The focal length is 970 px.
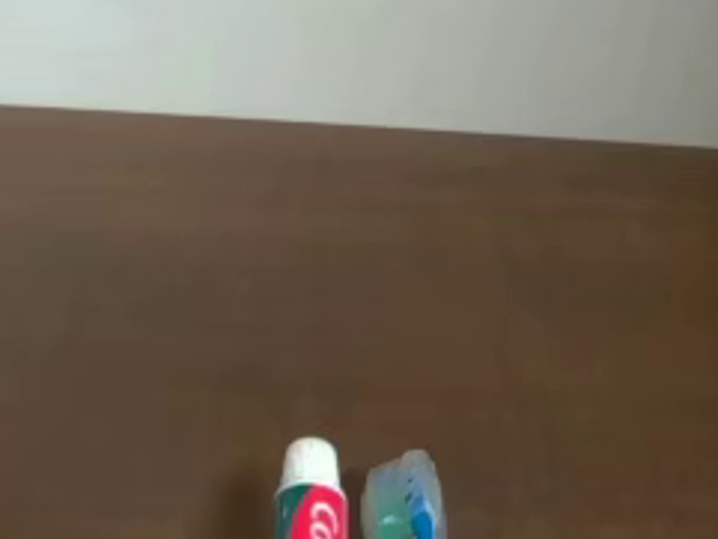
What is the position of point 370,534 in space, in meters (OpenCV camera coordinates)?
(0.003, 0.080, 0.294)

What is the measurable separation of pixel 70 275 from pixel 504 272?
21.2 centimetres

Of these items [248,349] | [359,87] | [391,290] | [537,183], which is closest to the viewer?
[248,349]

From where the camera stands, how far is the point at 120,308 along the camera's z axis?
16.83 inches

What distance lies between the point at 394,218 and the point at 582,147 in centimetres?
17.2

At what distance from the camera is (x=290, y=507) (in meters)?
0.27

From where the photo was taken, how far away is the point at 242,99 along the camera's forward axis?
0.62 m

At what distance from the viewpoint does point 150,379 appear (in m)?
0.39

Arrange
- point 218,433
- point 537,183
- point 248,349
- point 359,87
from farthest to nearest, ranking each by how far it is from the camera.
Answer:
point 359,87, point 537,183, point 248,349, point 218,433

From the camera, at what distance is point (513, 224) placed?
53.0cm

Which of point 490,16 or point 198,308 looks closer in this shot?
point 198,308

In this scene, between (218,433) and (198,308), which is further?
(198,308)

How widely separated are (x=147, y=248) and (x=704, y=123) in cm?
37.7

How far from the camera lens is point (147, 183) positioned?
20.94 inches

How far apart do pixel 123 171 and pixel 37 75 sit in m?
0.11

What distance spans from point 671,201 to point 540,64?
0.12m

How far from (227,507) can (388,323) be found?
0.13m

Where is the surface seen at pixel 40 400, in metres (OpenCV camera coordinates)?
(-0.125, 0.051, 0.370)

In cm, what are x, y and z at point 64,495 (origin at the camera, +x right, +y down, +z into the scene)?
(-10.2, 7.8, 32.9)

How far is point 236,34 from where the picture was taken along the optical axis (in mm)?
591

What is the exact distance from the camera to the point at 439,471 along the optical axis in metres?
0.36

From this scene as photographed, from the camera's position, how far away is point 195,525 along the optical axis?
1.064 ft

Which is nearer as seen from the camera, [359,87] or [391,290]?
[391,290]
